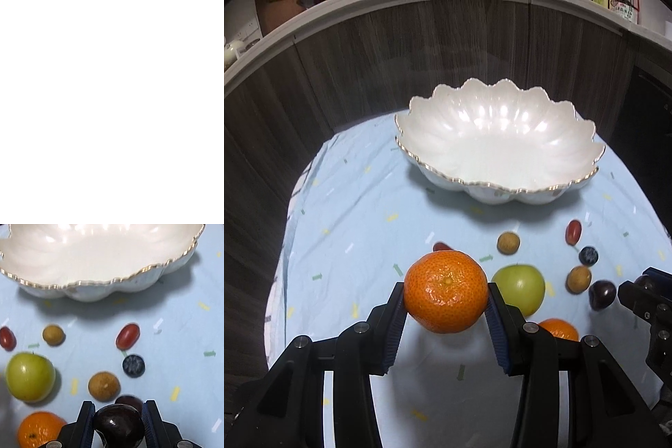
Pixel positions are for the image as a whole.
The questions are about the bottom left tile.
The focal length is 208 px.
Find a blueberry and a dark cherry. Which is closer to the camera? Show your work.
Blueberry: pixel (133, 366), depth ≈ 19.3 cm
Dark cherry: pixel (119, 429), depth ≈ 10.4 cm
Comparison: 10.4 < 19.3
Answer: dark cherry
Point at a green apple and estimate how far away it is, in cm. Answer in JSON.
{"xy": [30, 377], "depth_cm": 16.7}
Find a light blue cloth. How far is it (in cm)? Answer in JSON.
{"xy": [216, 357], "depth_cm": 19.9}
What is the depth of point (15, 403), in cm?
19.5
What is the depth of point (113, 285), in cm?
18.7
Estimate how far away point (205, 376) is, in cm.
19.1
